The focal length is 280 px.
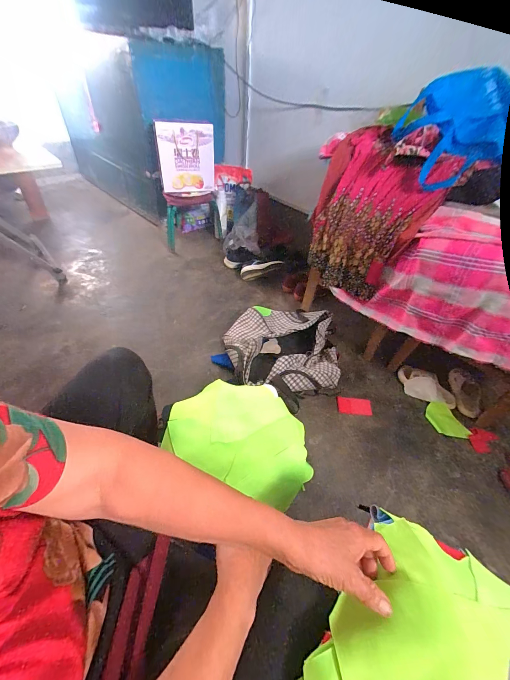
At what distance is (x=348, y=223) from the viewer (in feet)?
3.183

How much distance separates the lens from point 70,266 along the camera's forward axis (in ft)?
4.891

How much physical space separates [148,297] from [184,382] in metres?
0.578

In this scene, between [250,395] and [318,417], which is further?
[318,417]

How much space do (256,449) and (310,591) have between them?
0.266m

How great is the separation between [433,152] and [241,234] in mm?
1057

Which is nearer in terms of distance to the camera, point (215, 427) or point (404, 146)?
point (215, 427)

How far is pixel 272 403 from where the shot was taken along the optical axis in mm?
691

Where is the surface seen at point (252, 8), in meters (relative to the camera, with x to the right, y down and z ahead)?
(-0.012, -1.338, 1.125)

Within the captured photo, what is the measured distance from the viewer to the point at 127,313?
51.32 inches

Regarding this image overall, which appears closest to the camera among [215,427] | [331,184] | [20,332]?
[215,427]

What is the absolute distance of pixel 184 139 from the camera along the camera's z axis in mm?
1404

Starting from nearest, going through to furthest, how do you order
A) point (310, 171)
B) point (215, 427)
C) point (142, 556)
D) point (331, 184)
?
point (142, 556) < point (215, 427) < point (331, 184) < point (310, 171)

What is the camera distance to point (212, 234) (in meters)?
1.877

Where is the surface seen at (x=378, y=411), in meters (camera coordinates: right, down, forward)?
(0.483, 0.279, 1.092)

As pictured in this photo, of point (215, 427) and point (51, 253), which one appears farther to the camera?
point (51, 253)

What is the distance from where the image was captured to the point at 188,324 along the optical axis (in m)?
1.326

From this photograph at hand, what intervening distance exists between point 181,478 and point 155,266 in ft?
5.038

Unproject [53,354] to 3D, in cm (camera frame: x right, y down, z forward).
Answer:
(-83.7, 6.0, 115.7)

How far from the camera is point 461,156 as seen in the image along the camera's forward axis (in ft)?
2.549

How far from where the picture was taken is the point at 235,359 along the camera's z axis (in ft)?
3.525

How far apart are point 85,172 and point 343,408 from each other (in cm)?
240.0

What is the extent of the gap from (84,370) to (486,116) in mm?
1219
